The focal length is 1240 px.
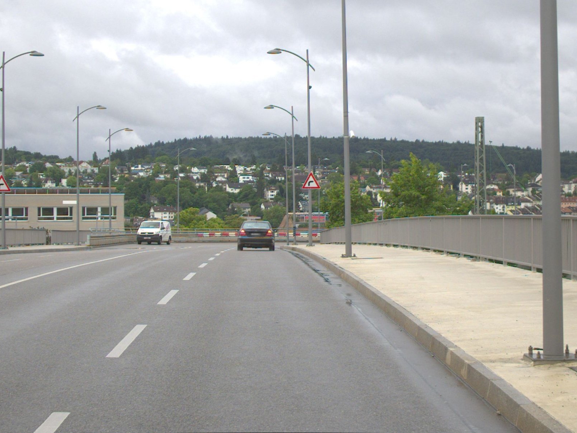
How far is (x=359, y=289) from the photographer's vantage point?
68.1 feet

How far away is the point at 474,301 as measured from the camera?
1651 centimetres

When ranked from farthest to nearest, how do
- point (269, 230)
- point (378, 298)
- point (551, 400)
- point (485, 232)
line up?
point (269, 230) → point (485, 232) → point (378, 298) → point (551, 400)

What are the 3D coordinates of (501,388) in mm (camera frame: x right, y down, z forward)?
(1620, 1298, 9440)

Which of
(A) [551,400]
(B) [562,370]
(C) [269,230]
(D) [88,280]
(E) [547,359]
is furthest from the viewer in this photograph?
(C) [269,230]

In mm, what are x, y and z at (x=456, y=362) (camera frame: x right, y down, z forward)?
(1487, 1284, 10979)

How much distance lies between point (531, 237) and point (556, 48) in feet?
41.8

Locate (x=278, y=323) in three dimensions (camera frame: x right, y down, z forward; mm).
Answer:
(-123, 1319, 15399)

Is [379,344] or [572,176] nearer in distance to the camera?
[572,176]

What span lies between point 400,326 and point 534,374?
537 cm

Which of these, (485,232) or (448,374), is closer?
(448,374)

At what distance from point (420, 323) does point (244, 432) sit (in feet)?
18.9

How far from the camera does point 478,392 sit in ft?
32.1

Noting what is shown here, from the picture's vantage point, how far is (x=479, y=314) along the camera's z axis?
48.2 feet

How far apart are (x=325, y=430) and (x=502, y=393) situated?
1.55 metres

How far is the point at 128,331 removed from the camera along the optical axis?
550 inches

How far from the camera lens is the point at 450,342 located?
12202 millimetres

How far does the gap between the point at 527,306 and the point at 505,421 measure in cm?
693

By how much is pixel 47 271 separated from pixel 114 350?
41.0 feet

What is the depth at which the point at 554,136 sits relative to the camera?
9.81 meters

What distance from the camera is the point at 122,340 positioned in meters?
13.3

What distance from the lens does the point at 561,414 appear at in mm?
8416

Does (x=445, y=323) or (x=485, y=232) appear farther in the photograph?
(x=485, y=232)
